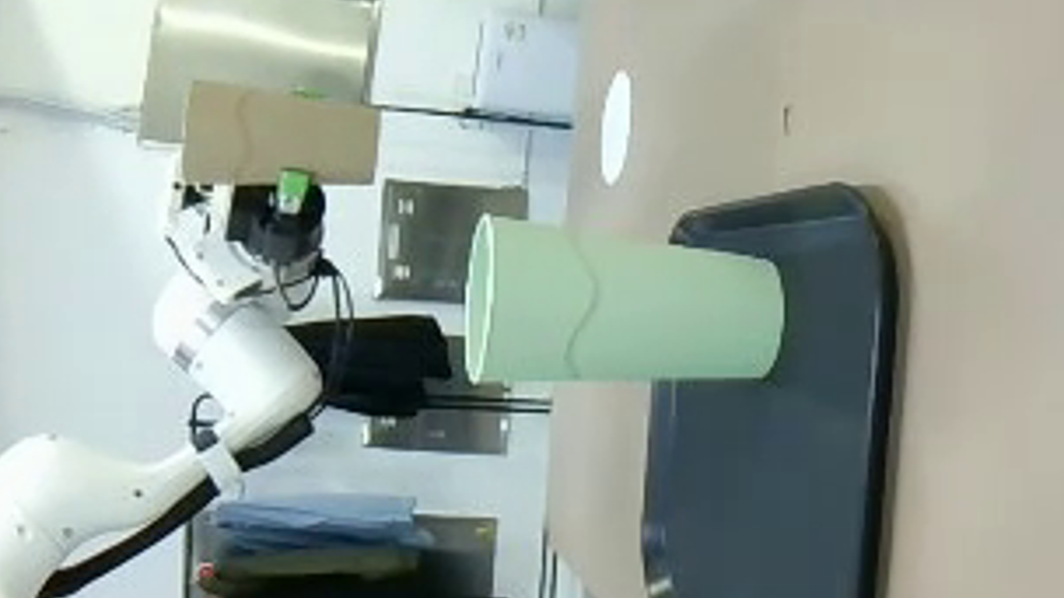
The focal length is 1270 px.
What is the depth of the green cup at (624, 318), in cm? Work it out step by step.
Real size ≈ 7.0 cm
Opposite edges: (624, 243), (624, 379)
Size in pixels = 379 - 243 = 136 px
Depth = focal length × real size / size in pixels = 1270 × 7.0 / 136 = 65.4 cm
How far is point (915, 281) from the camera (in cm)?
53.0
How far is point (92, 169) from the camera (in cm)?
396.9
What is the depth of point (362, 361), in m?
4.05
